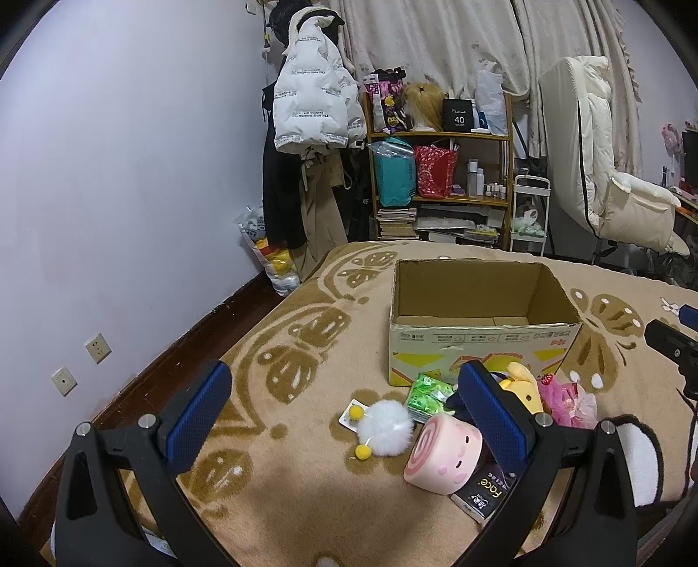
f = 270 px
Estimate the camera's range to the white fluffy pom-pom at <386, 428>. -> 24 centimeters
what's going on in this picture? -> a robot's grippers are reaching over a bed-like surface with a patterned blanket, an open cardboard box and a small pile of toys and packets, with shelves, hanging clothes and a chair behind.
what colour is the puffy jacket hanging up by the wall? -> it's white with small dark printing on it.
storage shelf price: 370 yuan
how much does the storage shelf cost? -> it costs 370 yuan.
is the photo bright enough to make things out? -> yes, the room is lit well enough to see most things clearly.
